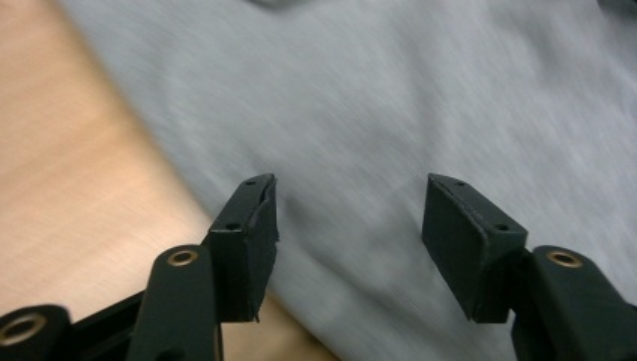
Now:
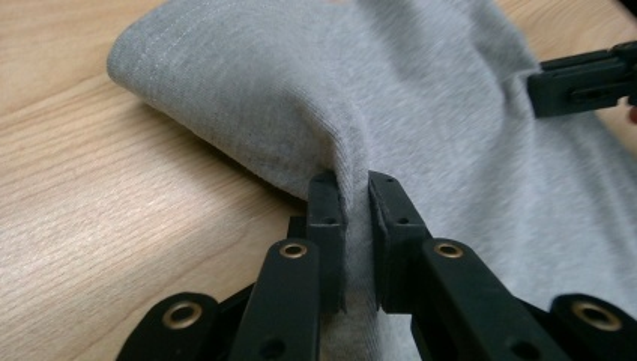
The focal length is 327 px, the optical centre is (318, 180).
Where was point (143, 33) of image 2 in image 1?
out of view
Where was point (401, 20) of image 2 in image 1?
out of view
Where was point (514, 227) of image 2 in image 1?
[466, 54]
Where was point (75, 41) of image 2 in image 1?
out of view
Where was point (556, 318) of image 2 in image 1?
on the gripper
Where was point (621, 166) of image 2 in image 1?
out of view
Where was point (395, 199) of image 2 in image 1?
on the gripper
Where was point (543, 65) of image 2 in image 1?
out of view
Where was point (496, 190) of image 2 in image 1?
[444, 25]
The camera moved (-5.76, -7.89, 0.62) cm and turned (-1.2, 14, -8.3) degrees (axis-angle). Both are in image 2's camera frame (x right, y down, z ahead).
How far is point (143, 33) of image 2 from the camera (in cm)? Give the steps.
Same point in image 1: out of view, so can't triangulate
Depth by eye ≈ 9.5 cm
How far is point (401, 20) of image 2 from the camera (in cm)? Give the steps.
Same point in image 1: out of view, so can't triangulate
Depth by eye ≈ 18.4 cm
